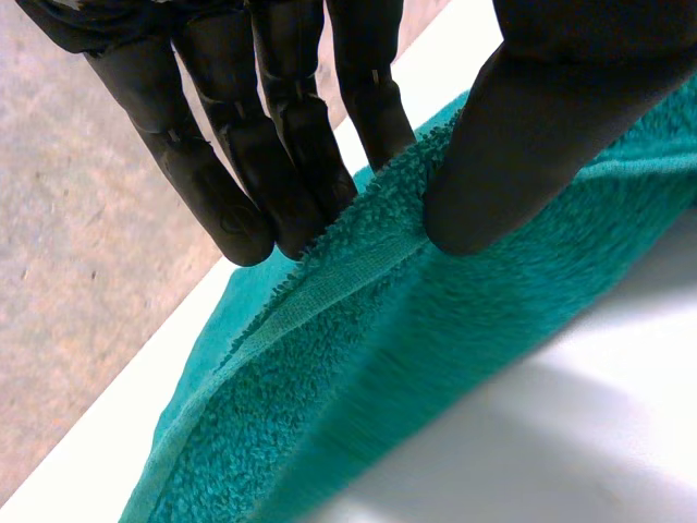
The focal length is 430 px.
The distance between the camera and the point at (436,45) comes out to 620mm.
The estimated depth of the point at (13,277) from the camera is 457mm.
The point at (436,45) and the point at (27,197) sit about 559mm from each other.
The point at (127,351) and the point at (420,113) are 448mm apart.
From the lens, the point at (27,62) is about 449mm away.
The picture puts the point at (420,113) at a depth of 474mm.
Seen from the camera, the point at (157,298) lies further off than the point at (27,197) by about 79mm.
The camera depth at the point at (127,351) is 522mm.
